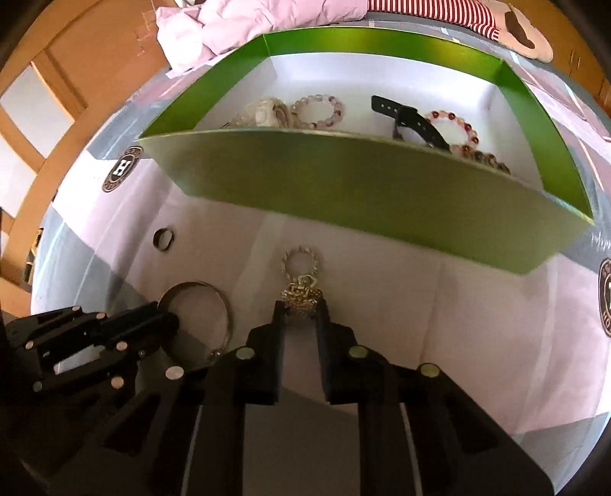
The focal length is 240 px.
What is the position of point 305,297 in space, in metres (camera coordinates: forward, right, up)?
(0.123, 0.002, -0.026)

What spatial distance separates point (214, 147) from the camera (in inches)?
4.30

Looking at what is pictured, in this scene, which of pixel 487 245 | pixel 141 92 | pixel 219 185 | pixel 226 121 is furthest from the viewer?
pixel 141 92

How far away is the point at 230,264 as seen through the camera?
0.15 m

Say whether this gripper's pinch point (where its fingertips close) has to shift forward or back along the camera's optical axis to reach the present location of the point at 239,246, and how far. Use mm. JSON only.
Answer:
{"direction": "forward", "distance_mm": 23}

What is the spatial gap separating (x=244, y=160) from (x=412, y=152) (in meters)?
0.08

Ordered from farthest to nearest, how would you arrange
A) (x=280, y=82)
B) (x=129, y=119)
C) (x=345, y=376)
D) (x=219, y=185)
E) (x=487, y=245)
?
1. (x=129, y=119)
2. (x=280, y=82)
3. (x=219, y=185)
4. (x=487, y=245)
5. (x=345, y=376)

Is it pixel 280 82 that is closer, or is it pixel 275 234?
pixel 275 234

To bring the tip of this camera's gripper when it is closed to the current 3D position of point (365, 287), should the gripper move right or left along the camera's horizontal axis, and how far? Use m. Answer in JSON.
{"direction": "right", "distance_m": 0.034}

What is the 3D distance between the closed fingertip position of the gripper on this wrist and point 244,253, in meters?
0.05

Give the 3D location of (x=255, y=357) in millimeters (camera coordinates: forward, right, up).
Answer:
(77, -16, -39)

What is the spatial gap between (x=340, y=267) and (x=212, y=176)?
9.9cm

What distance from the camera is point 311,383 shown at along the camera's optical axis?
10.9 centimetres

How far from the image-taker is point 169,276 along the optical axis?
0.506ft

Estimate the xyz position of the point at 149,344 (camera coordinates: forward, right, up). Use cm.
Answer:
(10.7, -8.8, -5.6)

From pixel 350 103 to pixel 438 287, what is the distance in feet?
0.61

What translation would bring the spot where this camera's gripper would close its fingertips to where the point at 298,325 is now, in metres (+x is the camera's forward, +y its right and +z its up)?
(-0.005, -0.003, -0.006)

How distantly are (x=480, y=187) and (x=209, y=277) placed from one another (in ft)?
0.52

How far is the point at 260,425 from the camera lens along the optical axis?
0.10 m

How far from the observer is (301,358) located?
116mm

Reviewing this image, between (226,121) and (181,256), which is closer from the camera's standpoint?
(181,256)

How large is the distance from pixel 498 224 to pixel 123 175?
0.38 m

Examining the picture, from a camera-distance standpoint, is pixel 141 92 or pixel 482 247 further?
pixel 141 92

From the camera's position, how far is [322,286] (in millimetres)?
130

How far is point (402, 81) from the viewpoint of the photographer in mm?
192

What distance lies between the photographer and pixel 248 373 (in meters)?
0.07

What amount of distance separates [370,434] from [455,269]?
0.357 ft
